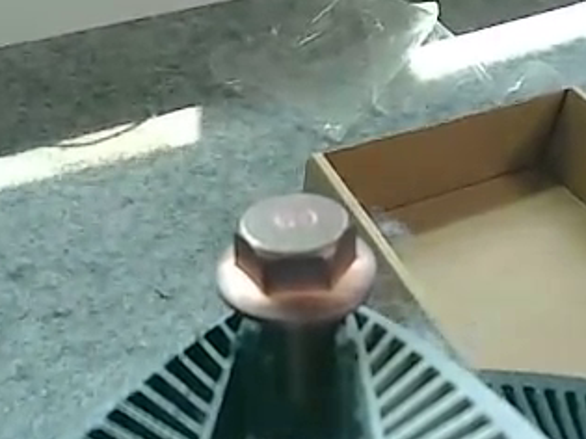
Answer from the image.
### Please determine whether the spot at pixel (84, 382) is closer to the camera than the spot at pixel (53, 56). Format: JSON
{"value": true}

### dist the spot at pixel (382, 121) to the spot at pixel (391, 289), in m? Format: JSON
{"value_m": 0.166}

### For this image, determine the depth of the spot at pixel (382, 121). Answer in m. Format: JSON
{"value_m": 0.461}

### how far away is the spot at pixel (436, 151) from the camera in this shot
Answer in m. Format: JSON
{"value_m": 0.396}

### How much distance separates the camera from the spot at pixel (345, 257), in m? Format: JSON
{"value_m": 0.108}

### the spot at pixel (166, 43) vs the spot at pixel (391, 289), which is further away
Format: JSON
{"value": "spot at pixel (166, 43)"}

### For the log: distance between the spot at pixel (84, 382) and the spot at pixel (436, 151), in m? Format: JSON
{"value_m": 0.188}

